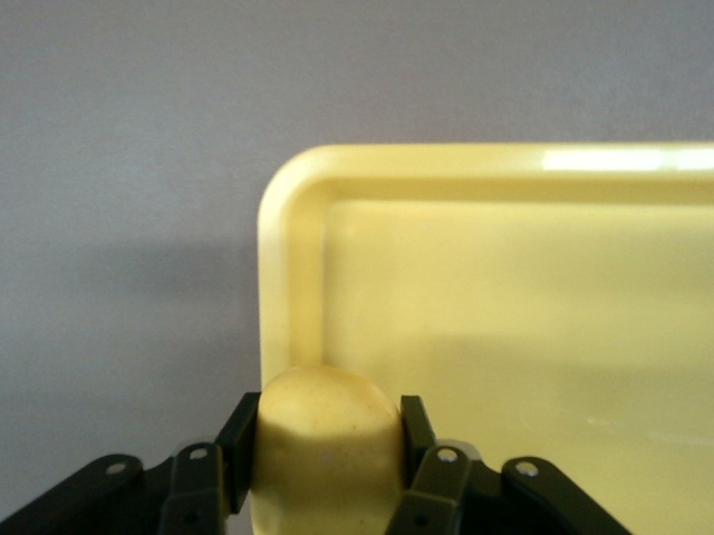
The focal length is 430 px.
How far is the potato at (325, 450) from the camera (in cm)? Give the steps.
Real size: about 4.6 cm
Endpoints: (254, 450), (403, 450)
Apparent size = 403 - 254 = 149 px
Depth = focal length * real size / apparent size = 430 * 4.6 / 149 = 13.3 cm
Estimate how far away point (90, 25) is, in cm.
24.3
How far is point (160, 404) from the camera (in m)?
0.27
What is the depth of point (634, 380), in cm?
21.2
